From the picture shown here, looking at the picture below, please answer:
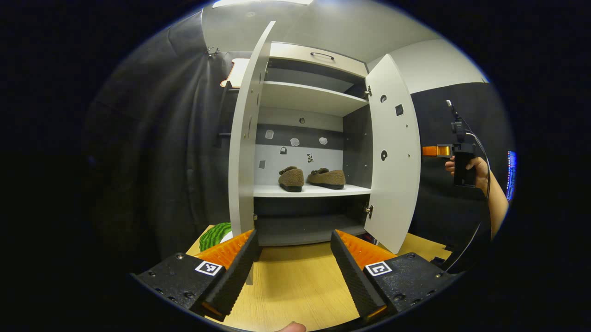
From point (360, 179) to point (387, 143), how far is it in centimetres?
24.0

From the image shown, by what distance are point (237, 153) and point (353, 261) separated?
0.627 ft

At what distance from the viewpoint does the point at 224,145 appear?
727 mm

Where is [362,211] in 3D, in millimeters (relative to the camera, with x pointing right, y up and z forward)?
(290, -217, 568)

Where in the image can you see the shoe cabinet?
[304, 138]

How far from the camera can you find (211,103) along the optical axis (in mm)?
681

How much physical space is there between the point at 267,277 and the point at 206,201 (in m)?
0.599

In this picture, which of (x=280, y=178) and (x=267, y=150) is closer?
(x=280, y=178)

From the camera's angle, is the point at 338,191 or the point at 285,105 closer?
the point at 338,191

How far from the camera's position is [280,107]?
2.261ft

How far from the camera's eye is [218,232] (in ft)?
1.546

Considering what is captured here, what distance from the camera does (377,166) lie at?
1.647 feet

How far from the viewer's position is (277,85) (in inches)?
18.95

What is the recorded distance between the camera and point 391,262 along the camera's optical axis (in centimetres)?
6.1

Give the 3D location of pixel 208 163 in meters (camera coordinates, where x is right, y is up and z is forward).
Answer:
(-0.478, 0.025, 0.712)

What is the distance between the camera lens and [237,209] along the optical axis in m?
0.191

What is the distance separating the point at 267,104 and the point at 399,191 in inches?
27.21

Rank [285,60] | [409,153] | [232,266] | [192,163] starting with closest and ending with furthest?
[232,266], [409,153], [285,60], [192,163]
